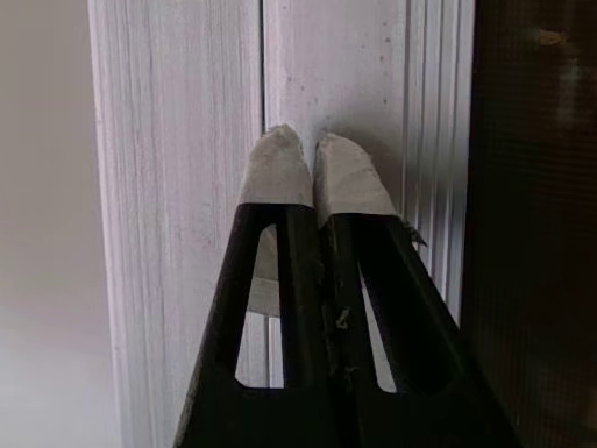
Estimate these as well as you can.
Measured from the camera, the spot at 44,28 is 382 mm away.
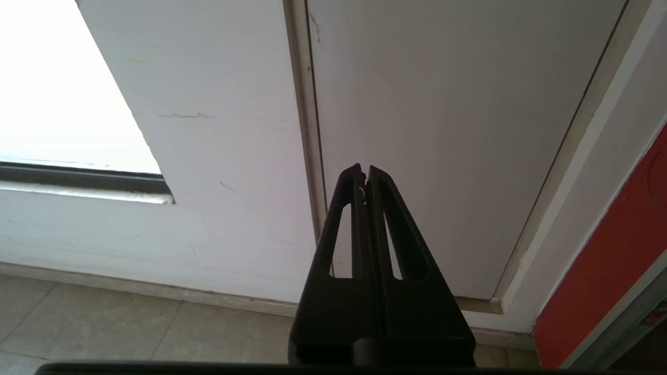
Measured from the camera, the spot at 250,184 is 850 mm away.
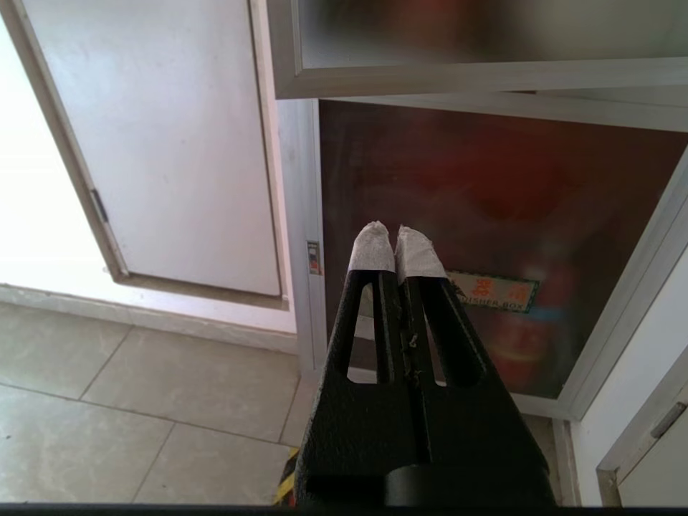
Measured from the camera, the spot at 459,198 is 788 mm away.
